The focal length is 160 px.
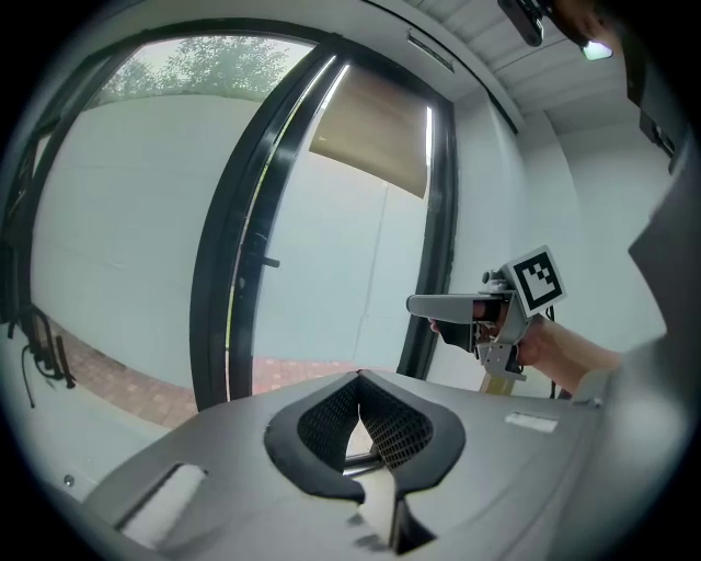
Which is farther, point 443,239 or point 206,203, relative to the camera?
point 443,239

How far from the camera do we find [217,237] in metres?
0.363

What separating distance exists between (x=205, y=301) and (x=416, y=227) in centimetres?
82.4

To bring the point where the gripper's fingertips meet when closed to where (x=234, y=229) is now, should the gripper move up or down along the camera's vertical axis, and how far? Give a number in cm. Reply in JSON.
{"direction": "up", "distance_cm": 19.7}

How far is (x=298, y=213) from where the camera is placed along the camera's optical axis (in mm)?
526

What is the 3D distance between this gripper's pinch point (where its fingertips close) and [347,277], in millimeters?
497

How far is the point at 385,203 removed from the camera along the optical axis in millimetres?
634

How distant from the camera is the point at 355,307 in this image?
0.619 meters

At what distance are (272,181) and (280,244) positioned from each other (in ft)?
0.735

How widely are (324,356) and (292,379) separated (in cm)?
15.4

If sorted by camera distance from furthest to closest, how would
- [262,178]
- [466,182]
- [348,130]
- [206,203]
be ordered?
1. [466,182]
2. [348,130]
3. [262,178]
4. [206,203]

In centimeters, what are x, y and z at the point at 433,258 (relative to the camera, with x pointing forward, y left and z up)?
(72.7, -37.4, 10.9)

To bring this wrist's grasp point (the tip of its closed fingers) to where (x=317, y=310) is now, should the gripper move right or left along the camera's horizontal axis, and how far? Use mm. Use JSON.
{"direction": "left", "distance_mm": 137}

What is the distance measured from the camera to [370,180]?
1.988 ft

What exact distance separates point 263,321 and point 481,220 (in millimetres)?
971

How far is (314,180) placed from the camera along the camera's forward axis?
0.533 meters

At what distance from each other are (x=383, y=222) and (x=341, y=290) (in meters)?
0.321

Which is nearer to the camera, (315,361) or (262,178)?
(262,178)

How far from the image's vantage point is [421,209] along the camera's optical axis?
0.703 m

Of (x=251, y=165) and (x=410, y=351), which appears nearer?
(x=251, y=165)

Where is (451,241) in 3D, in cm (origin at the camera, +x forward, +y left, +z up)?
(71.3, -47.1, 19.0)

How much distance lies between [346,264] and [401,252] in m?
0.248

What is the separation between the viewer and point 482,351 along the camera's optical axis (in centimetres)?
16.2

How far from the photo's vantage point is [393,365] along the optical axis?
70.4 cm

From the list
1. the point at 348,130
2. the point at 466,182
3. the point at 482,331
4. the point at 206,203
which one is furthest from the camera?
the point at 466,182

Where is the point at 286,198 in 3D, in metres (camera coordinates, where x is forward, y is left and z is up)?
(0.508, 0.229, 0.282)

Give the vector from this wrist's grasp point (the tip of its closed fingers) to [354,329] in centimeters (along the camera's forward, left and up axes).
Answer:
(51.4, 0.5, -13.3)
